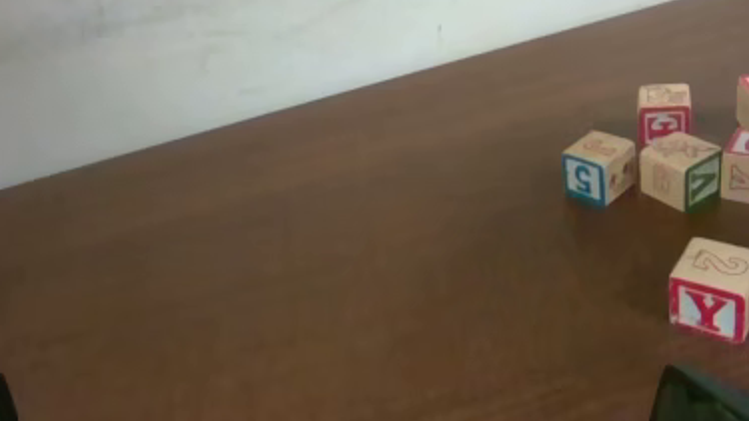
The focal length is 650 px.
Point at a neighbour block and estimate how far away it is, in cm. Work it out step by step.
Position in the image: (722, 270)
Opposite edges: (703, 331), (730, 246)
Apparent size = sqrt((730 - 703)**2 + (331 - 246)**2) = 89 px
Physical size ~ 4.0 cm
Distance = focal length * physical size / apparent size = 650 * 4.0 / 89 = 29.2 cm
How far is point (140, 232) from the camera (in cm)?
50.2
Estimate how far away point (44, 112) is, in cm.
62.3
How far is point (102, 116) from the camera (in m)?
0.630
